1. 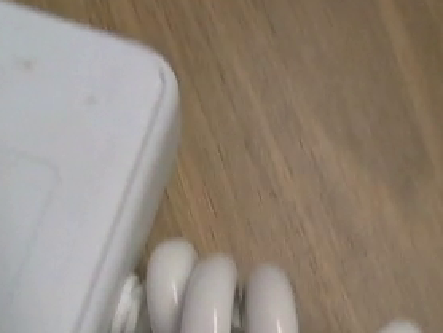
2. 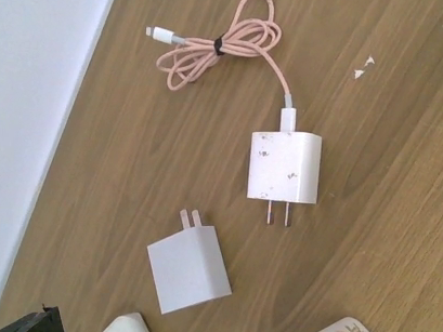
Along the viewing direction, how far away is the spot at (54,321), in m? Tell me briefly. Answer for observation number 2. The spot at (54,321) is at a depth of 0.096m.
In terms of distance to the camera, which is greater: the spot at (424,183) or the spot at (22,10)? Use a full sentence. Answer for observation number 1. Looking at the spot at (424,183) and the spot at (22,10), the one further back is the spot at (424,183).
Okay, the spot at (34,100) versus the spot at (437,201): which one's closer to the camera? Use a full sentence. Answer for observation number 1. Between the spot at (34,100) and the spot at (437,201), the one more in the foreground is the spot at (34,100).
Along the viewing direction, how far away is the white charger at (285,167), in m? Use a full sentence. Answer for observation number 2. The range from the camera to the white charger at (285,167) is 0.250m.
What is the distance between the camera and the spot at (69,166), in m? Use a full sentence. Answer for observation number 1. The z-distance from the camera to the spot at (69,166) is 0.094m.
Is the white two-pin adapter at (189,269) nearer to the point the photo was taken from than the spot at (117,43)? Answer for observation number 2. yes
